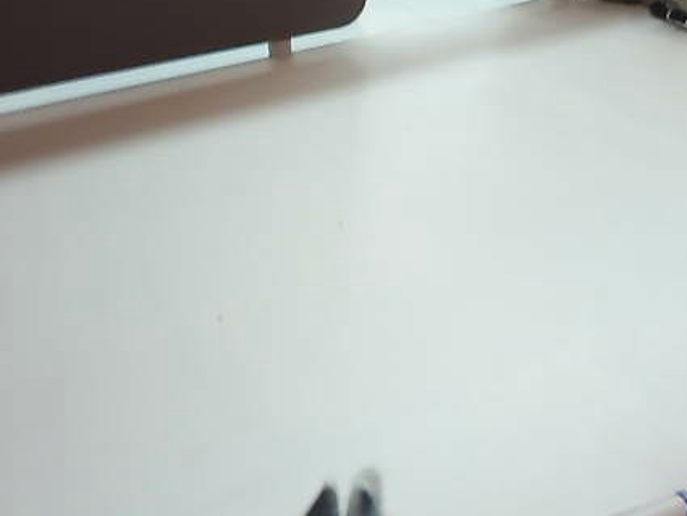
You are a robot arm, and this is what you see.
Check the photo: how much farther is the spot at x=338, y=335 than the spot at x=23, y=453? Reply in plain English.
Along the optical axis, the spot at x=338, y=335 is offset behind the spot at x=23, y=453 by 5.5 cm.
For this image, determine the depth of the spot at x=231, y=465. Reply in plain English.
The depth of the spot at x=231, y=465 is 35.1 cm.
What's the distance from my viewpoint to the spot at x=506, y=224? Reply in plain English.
Measured from the camera, the spot at x=506, y=224 is 50.2 cm away.
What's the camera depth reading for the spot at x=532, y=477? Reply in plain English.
From where the picture was taken, the spot at x=532, y=477 is about 33.4 cm away.
